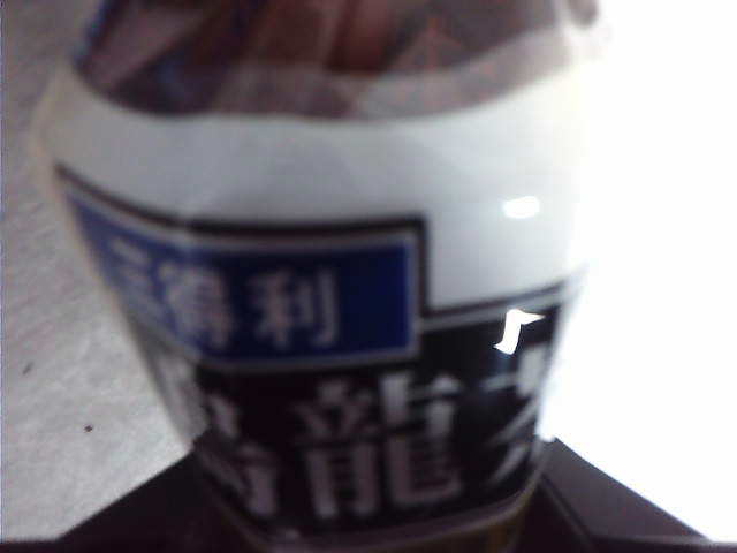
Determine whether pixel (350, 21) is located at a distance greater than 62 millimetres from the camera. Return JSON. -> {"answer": true}
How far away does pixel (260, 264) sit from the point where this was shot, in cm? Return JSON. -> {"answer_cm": 8.5}
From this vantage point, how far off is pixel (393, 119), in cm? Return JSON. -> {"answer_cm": 13.7}
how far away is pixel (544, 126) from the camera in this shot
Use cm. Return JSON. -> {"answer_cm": 16.4}
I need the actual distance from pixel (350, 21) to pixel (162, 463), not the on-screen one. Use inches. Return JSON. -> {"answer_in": 8.0}
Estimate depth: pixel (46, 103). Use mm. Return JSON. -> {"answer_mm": 177}
